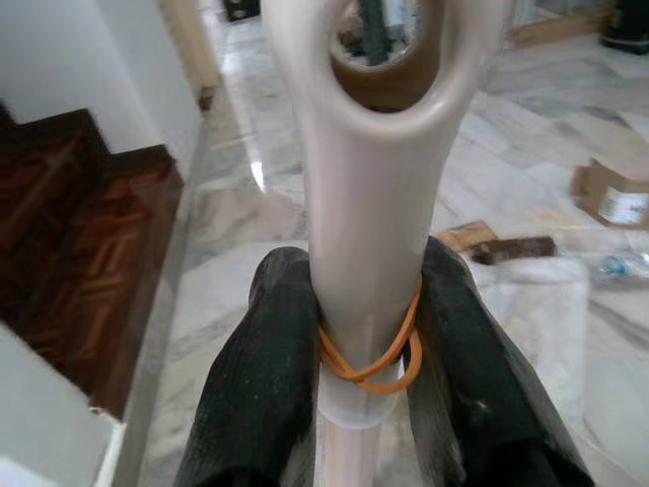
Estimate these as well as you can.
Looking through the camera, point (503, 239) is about 1085 mm away.
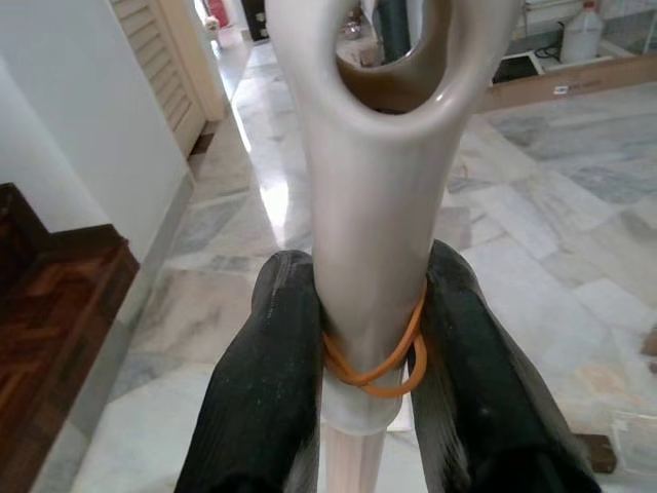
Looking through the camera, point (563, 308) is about 966 mm away.
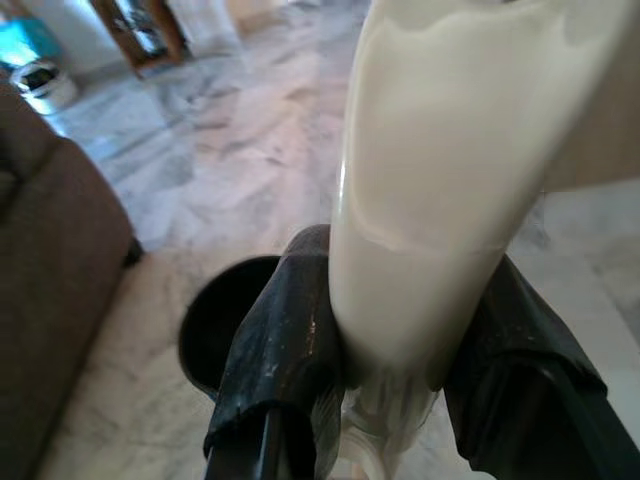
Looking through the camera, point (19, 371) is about 880 mm away.
